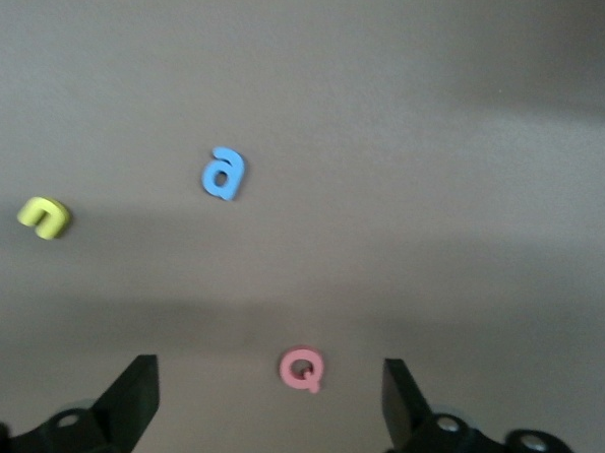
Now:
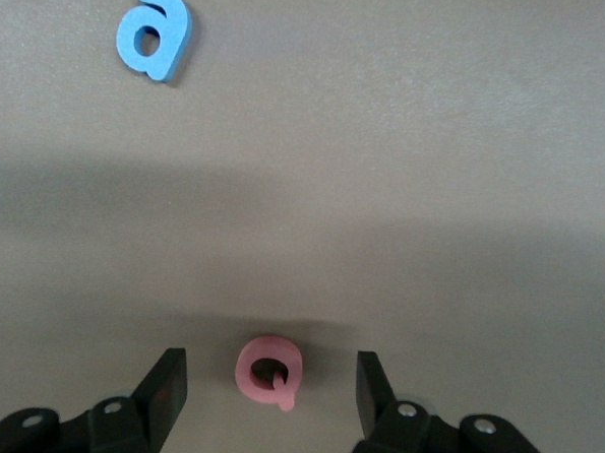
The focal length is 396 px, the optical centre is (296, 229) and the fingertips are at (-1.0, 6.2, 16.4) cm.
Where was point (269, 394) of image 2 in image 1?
[302, 382]
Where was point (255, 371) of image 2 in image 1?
[292, 368]
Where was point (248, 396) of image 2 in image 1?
[289, 384]
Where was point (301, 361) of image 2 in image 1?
[323, 358]
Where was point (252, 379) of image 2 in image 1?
[290, 373]
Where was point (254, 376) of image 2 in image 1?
[292, 371]
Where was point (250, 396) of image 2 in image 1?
[290, 384]
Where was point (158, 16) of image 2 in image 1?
[226, 165]
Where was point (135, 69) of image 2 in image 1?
[213, 194]
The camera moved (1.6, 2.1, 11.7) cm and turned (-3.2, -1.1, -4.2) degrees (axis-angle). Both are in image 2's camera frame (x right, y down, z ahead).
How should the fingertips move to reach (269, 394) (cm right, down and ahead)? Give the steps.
Match in image 1: (302, 382)
Lens distortion: small
Without the rotation = (302, 382) rotated by (3.2, 1.1, 4.2) degrees = (299, 357)
Disparity in y = 357 - 394 = -37 px
Pixels from centre = 357 - 229 = 128 px
Depth = (focal length * move down - pixels from centre * move ahead) / disparity = (396 * 2.1 - 128 * 11.7) / (-37) = (831.6 - 1497.6) / (-37) = -666 / (-37) = 18.0 cm
Right of the camera = (x - centre x) * depth / focal length = (269 - 296) * 18.0 / 396 = -1.2 cm
Down from the camera = (y - centre y) * depth / focal length = (394 - 229) * 18.0 / 396 = 7.5 cm
From the fingertips = (right, down, depth) - fingertips = (-1.2, 7.5, 18.0) - (-1.0, 6.2, 16.4) = (-0.2, 1.3, 1.6) cm
Between the fingers? no
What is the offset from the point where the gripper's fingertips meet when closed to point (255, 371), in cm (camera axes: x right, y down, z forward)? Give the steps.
Match in image 1: (292, 368)
Lens distortion: small
Without the rotation = (292, 368) rotated by (3.2, 1.1, 4.2) degrees = (290, 343)
Disparity in x = 290 - 255 = 35 px
Pixels from centre = 290 - 296 = -6 px
Depth = (focal length * move right - pixels from centre * move ahead) / disparity = (396 * 1.6 - (-6) * 11.7) / 35 = (633.6 - (-70.2)) / 35 = 703.8 / 35 = 20.1 cm
Right of the camera = (x - centre x) * depth / focal length = (255 - 296) * 20.1 / 396 = -2.1 cm
Down from the camera = (y - centre y) * depth / focal length = (371 - 229) * 20.1 / 396 = 7.2 cm
From the fingertips = (right, down, depth) - fingertips = (-2.1, 7.2, 20.1) - (-1.0, 6.2, 16.4) = (-1.1, 1.0, 3.7) cm
Between the fingers? no
